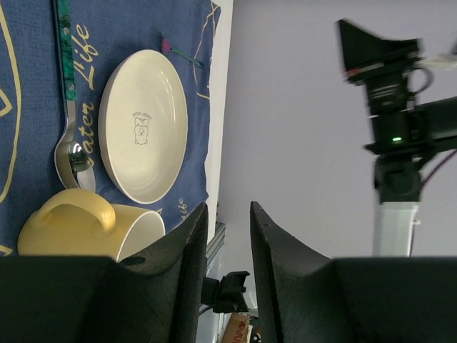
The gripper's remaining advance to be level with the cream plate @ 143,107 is 23 centimeters.
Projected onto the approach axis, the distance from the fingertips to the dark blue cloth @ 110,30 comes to 23 centimeters.
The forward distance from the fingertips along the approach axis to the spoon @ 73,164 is 9 centimeters.
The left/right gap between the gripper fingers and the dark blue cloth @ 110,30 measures 13 centimeters left.
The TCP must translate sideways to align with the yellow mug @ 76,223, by 12 centimeters left.
